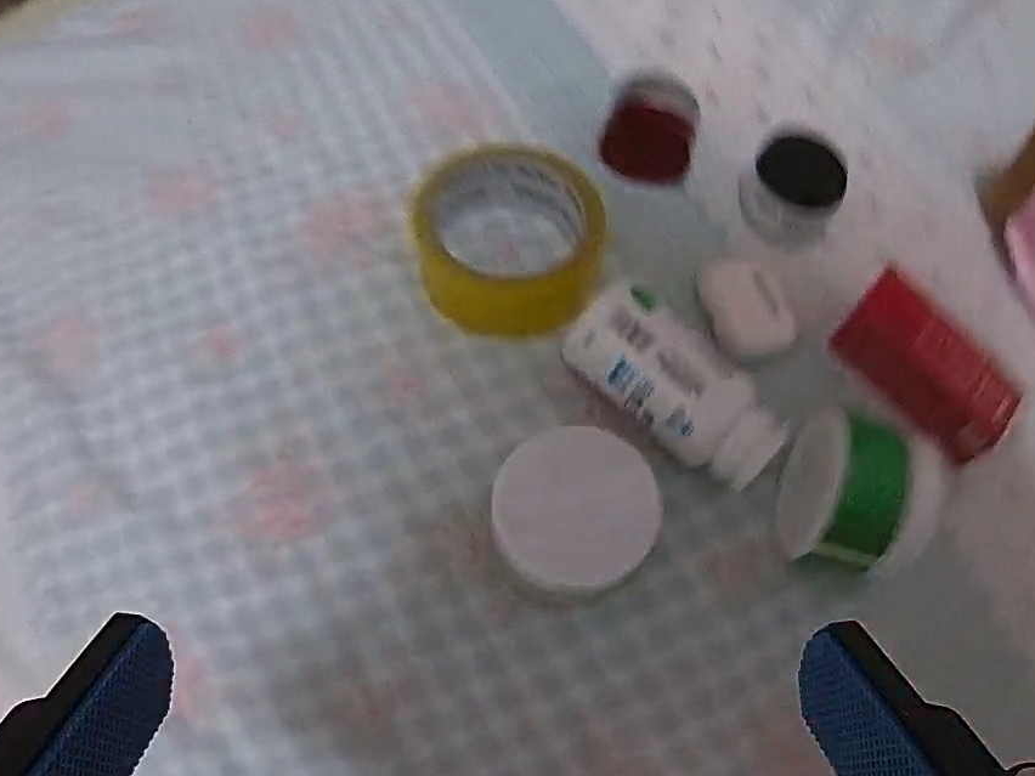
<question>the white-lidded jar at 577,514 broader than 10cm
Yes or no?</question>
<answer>no</answer>
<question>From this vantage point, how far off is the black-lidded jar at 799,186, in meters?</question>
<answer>~0.361m</answer>
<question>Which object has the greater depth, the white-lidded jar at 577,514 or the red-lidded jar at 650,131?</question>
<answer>the red-lidded jar</answer>
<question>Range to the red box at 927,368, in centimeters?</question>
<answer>~32.1cm</answer>
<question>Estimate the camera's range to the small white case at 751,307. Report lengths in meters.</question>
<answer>~0.359m</answer>
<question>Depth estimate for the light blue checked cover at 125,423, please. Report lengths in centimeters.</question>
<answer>~34.7cm</answer>
